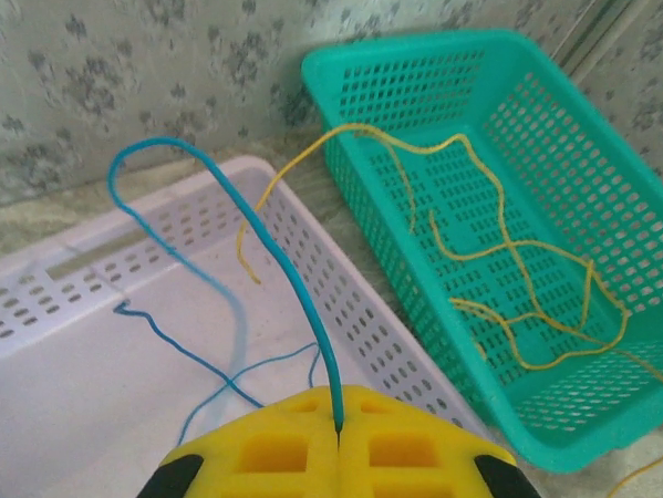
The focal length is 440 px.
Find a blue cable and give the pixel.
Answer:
[293, 281]

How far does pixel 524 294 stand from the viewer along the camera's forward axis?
41.0 centimetres

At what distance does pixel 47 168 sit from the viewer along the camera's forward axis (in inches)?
13.45

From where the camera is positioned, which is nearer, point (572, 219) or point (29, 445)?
point (29, 445)

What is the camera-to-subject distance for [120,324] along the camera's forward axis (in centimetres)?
32.2

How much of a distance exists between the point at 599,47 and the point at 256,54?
19.37 inches

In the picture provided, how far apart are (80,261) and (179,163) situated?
6.10 inches

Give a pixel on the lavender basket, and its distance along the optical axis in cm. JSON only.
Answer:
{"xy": [337, 302], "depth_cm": 32.6}

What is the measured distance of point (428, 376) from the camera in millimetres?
273

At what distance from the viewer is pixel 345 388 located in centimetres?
8.8

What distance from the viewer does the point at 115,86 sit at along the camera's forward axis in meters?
0.313

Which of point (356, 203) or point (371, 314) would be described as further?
point (356, 203)

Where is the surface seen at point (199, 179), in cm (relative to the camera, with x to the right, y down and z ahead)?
(-9.2, -4.8, 30.4)

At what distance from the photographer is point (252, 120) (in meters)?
0.412

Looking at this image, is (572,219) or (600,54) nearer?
(572,219)

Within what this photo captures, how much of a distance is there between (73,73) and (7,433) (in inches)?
9.40

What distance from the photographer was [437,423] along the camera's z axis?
0.072 meters

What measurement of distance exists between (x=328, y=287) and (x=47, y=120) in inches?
9.27

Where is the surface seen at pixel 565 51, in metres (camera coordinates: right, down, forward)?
(0.325, -0.275, 0.598)
